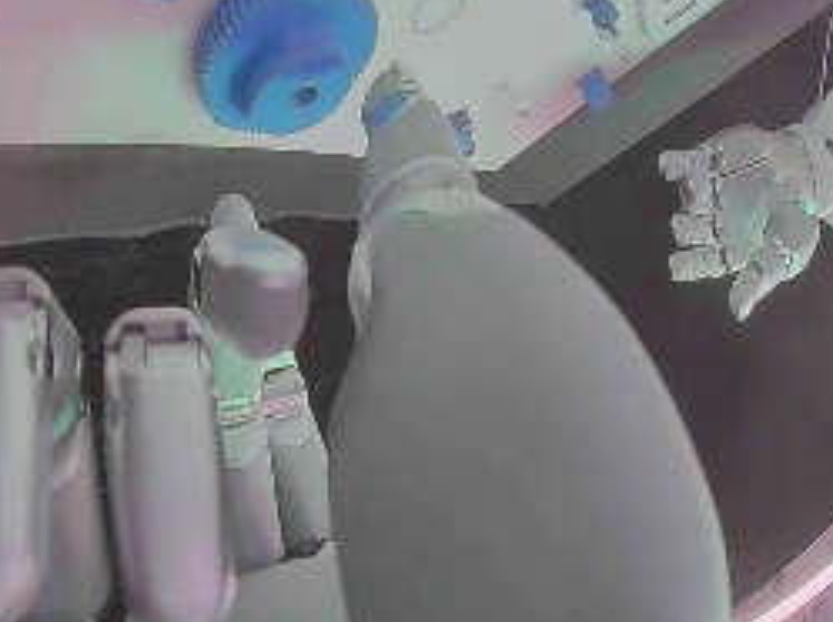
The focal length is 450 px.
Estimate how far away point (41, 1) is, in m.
0.086
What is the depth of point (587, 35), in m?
0.238
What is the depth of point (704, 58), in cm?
37.6
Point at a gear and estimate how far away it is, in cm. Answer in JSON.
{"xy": [279, 38], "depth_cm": 12.4}
